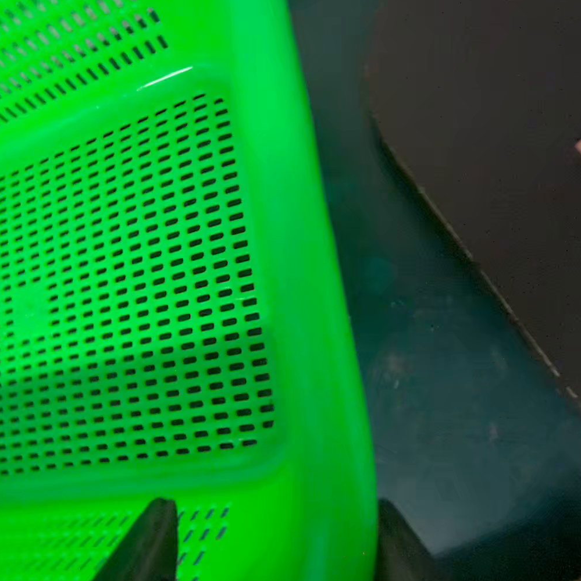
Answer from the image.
| fingertips to the basket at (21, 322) along approach axis | 14.0 centimeters |
| the basket left or right of hand | Left |
